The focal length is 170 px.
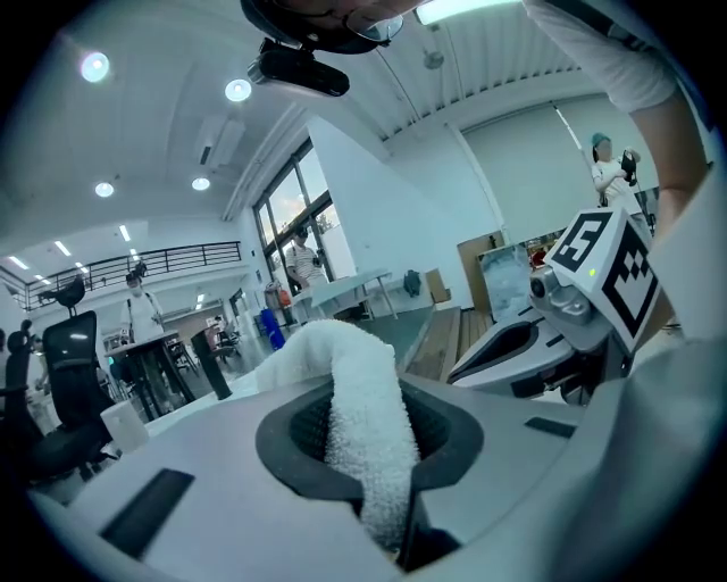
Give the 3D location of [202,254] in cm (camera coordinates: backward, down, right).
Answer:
(-510.9, -139.6, -605.3)

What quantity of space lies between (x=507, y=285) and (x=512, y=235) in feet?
3.19

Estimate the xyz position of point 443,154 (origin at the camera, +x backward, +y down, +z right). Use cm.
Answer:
(-202.6, -205.1, 123.6)

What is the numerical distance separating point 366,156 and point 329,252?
7.497ft

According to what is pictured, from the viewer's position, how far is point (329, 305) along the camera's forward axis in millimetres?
2008

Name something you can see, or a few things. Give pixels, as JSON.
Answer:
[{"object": "cloth", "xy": [367, 415]}]

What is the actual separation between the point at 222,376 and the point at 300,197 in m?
4.98

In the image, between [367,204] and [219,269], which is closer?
[367,204]

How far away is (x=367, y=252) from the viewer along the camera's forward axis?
3145 mm

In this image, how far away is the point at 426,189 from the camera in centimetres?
232.0

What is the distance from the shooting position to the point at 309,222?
164.77 inches

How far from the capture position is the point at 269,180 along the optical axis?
4.81m

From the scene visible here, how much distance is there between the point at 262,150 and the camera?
3670mm

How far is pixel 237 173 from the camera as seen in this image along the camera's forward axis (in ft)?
14.85

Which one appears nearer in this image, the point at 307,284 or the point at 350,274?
the point at 307,284

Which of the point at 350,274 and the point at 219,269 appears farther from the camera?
the point at 219,269

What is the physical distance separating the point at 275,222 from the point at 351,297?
4.59 meters

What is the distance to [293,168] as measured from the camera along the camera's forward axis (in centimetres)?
416.9
